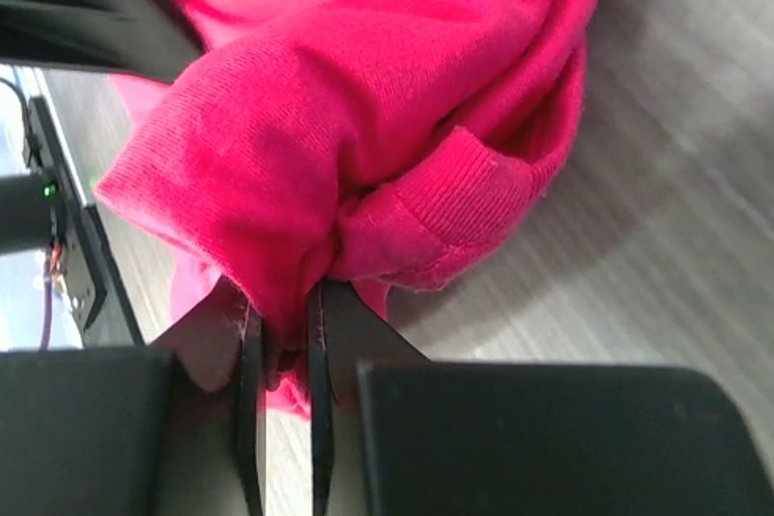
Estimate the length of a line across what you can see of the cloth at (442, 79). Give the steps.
Actual size: about 9.6 cm
Opposite edges: (204, 40), (581, 102)
Size in pixels = sqrt((581 - 204)^2 + (102 - 40)^2) = 382 px
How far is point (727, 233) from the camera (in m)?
0.12
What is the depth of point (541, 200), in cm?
15.3
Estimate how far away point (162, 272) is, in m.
0.36
